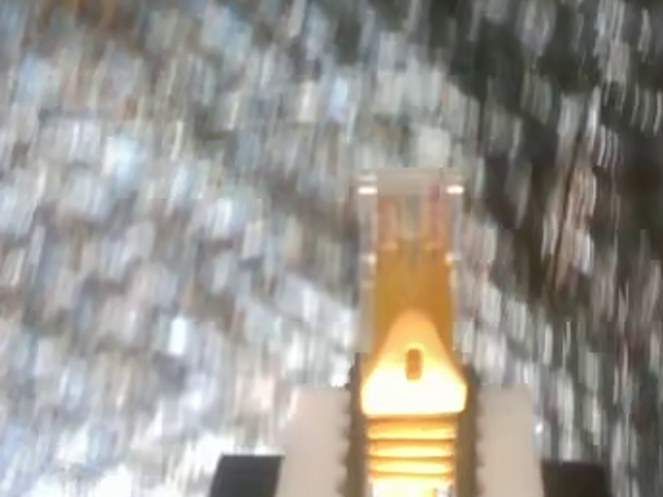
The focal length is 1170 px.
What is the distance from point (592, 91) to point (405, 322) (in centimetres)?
7.2

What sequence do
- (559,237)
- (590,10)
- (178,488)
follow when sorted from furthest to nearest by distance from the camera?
(178,488) > (559,237) > (590,10)

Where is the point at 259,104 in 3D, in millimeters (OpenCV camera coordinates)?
(-11, -22, 183)

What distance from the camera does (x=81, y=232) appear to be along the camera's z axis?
19.3 centimetres

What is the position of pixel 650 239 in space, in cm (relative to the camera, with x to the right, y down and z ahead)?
(5.5, -0.1, 20.1)

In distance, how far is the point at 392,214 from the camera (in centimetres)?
13.4

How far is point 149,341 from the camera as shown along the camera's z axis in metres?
0.204

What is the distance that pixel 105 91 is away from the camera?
18.1 centimetres

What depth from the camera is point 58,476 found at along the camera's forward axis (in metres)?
0.218

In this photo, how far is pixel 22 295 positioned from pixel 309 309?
4.7 cm

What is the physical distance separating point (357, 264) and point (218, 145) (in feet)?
0.103

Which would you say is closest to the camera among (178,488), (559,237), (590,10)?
(590,10)

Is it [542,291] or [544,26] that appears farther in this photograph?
[542,291]

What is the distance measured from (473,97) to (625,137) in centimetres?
2.7

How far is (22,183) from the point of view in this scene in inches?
7.40

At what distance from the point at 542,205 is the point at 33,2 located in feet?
0.283

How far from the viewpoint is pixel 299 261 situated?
19.7 cm

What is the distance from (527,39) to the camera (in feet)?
0.588

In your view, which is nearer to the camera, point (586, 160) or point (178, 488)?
point (586, 160)

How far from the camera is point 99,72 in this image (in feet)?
0.587

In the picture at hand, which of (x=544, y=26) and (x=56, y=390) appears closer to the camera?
(x=544, y=26)

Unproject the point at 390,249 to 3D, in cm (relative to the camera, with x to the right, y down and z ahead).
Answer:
(0.7, 0.0, 13.4)

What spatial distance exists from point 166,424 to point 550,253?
0.242 ft
